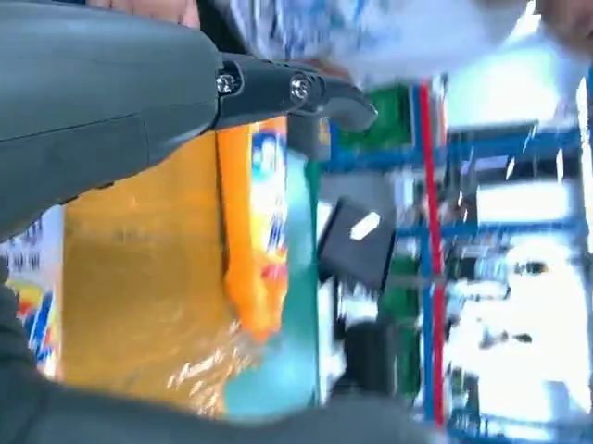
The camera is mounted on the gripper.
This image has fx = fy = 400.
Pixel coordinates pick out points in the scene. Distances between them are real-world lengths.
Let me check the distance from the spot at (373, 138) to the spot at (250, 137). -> 2.373 metres.
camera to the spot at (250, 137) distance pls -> 0.418 metres.
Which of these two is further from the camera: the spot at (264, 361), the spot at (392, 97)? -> The spot at (392, 97).
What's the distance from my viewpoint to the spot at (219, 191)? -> 0.455 metres.
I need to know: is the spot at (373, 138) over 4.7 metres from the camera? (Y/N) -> N.
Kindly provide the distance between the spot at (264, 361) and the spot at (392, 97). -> 2.398 metres.
